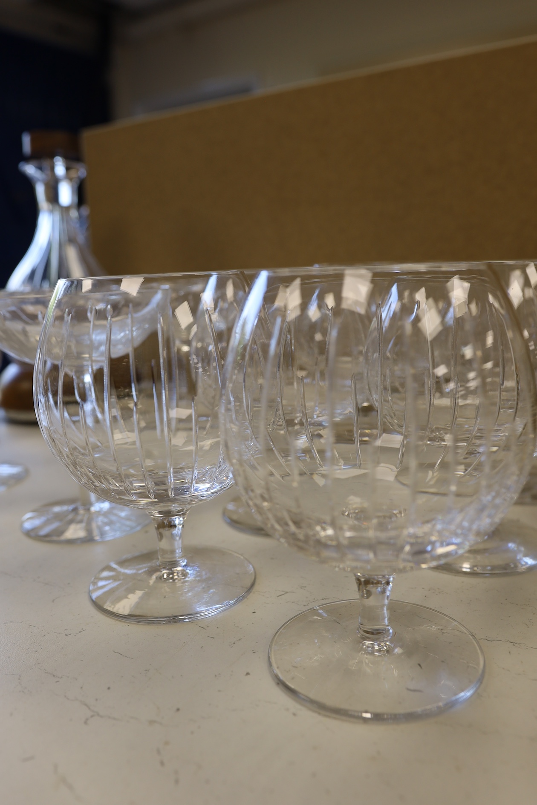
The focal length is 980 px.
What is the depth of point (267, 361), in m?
0.29
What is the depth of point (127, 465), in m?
0.35
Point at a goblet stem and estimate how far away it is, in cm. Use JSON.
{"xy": [374, 613], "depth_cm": 31.9}
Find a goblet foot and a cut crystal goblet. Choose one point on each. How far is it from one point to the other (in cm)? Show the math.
Goblet foot: at (377, 667), depth ≈ 30.6 cm
Cut crystal goblet: at (145, 426), depth ≈ 35.2 cm
Difference across the image ≈ 10.8 cm
Depth difference = 35.2 - 30.6 = 4.6 cm
Distance = √(difference across the image² + depth difference²) = √(10.8² + 4.6²) = 11.7 cm
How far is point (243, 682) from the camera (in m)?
0.31
